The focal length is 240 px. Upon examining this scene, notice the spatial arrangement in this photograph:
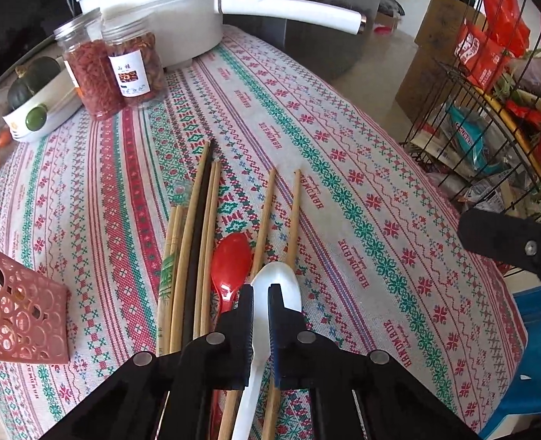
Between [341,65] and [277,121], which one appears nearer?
[277,121]

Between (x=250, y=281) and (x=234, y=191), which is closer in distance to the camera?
(x=250, y=281)

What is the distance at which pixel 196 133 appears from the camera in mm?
221

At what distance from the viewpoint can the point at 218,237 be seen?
0.565ft

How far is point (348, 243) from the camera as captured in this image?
0.18 meters

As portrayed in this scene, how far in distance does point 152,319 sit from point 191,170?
0.13 m

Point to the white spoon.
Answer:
[282,280]

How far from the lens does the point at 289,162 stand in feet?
0.69

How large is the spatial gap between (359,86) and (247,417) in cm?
117.0

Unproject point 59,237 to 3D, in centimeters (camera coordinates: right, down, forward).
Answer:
(-19.9, 1.3, 15.7)

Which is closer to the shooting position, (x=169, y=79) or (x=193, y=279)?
(x=193, y=279)

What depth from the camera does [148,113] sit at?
0.23 meters

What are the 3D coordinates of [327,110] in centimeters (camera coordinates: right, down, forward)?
(6.8, -12.9, 25.2)

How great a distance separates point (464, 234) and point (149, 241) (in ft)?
0.66

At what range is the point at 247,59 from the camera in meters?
0.30

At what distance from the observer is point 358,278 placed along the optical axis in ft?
0.53

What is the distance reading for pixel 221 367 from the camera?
64 mm

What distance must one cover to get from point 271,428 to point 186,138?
257 millimetres
